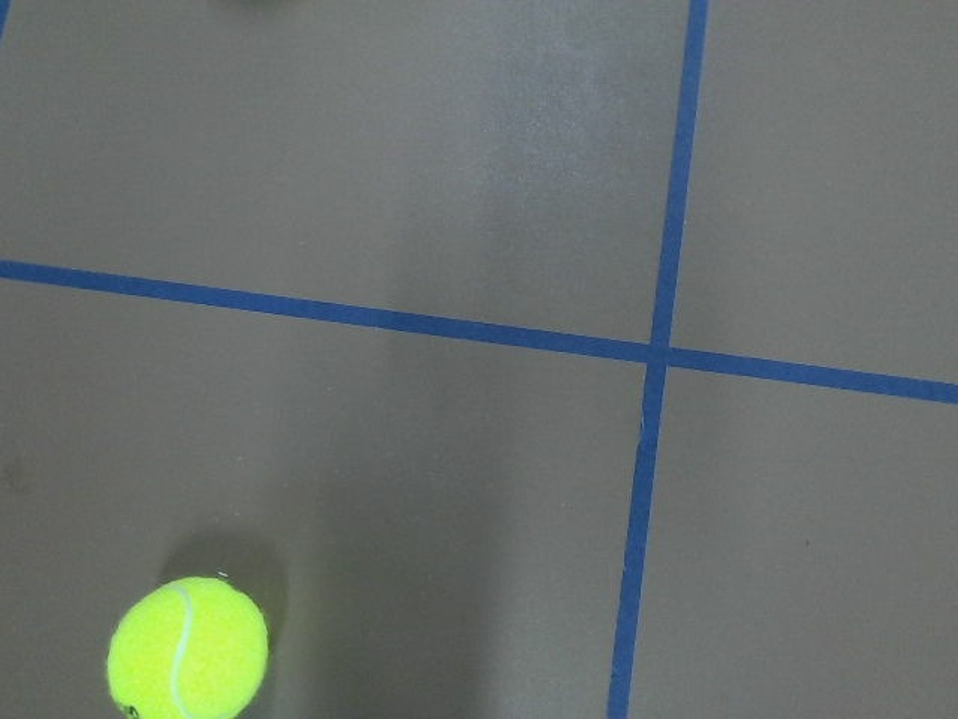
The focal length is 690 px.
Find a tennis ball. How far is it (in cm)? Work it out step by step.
Pixel: (187, 650)
Edges: (110, 647), (267, 647)
Apparent span = 267 - 110 = 157 px
Physical span ≈ 6.7 cm
Distance = focal length * physical span / apparent span = 690 * 6.7 / 157 = 29.4 cm
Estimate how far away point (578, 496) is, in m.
0.35
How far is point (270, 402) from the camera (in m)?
0.37
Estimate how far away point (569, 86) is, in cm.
38.0
